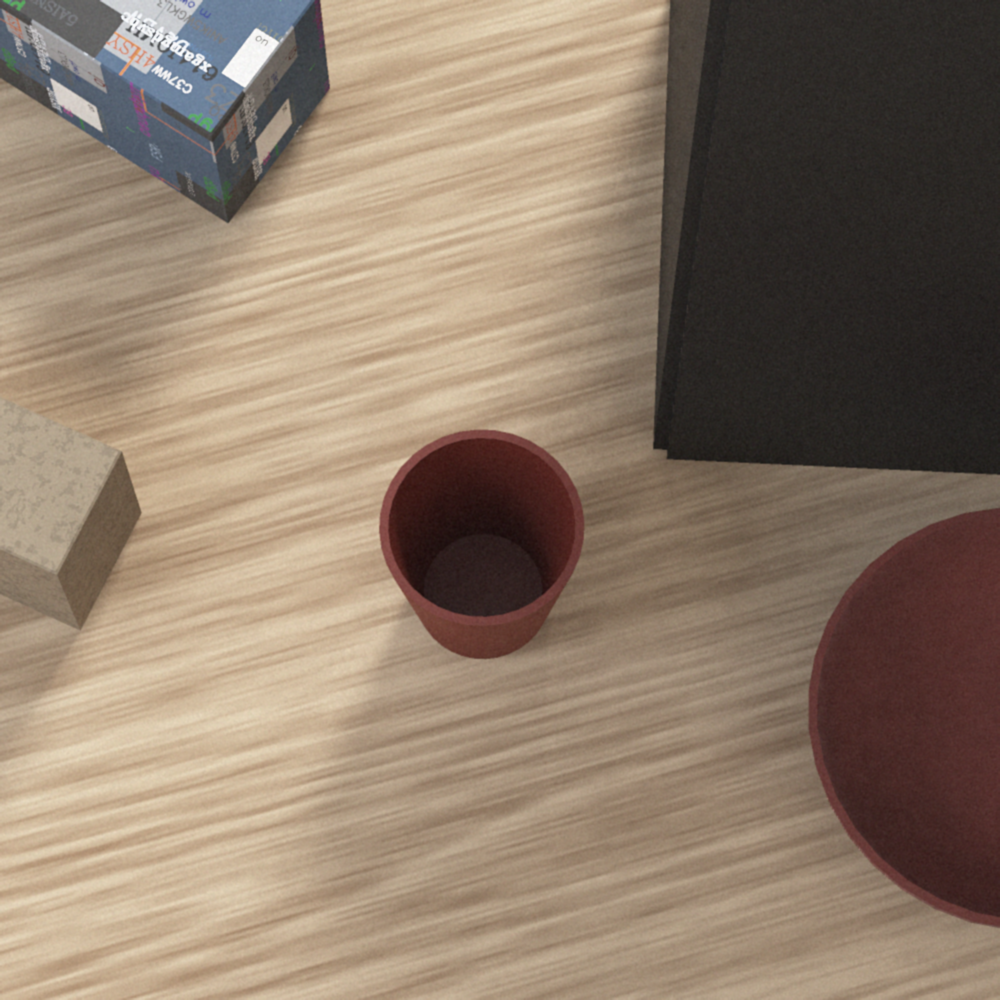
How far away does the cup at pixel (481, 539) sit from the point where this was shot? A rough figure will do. 1.2 metres
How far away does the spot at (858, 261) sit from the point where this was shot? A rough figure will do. 1.1 metres
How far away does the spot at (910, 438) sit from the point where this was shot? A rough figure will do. 1.2 metres
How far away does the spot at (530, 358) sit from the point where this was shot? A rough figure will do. 1.3 metres
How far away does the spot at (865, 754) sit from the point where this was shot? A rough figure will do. 1.2 metres
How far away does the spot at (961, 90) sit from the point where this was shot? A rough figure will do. 0.9 metres
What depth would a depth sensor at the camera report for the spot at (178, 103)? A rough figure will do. 1.2 metres
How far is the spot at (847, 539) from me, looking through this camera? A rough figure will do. 1.2 metres
